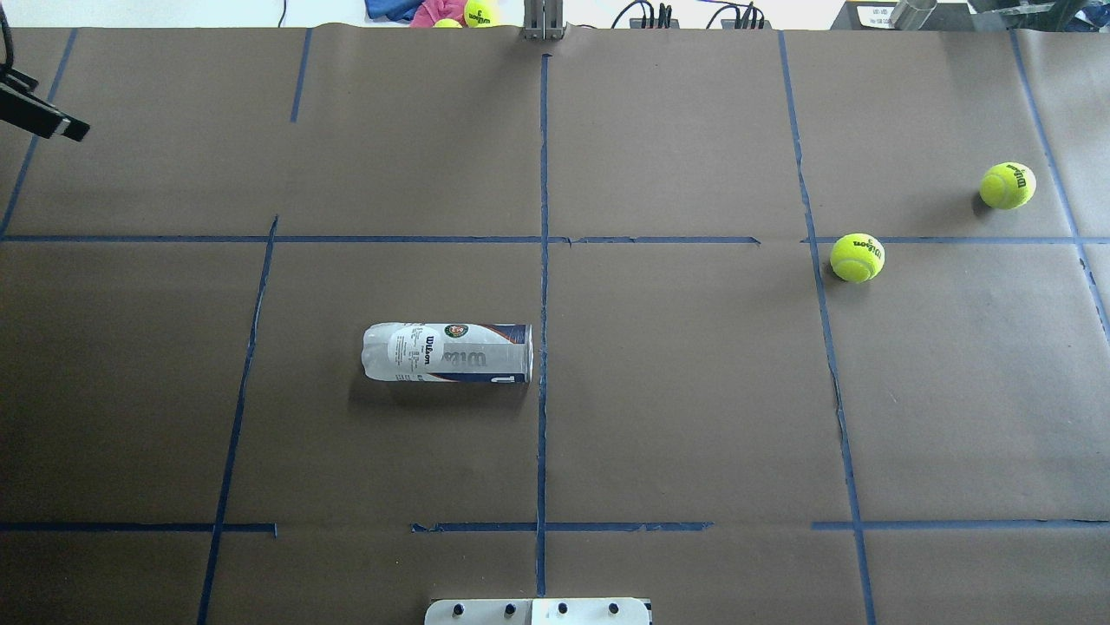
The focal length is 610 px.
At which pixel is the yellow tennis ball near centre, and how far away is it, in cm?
(858, 257), 82.4 cm
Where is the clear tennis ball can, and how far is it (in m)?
(392, 351), 0.762 m
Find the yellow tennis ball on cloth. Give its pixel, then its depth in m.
(478, 14), 1.117 m
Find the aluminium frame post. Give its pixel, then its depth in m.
(542, 19), 0.990 m
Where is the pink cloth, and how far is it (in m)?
(429, 12), 1.158 m
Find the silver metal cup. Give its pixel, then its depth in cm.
(909, 15), 107.6 cm
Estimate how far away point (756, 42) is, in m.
1.030
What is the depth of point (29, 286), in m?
0.858
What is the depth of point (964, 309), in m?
0.861
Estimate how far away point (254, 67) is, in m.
1.004
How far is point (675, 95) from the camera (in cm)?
98.9
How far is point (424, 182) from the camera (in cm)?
93.4
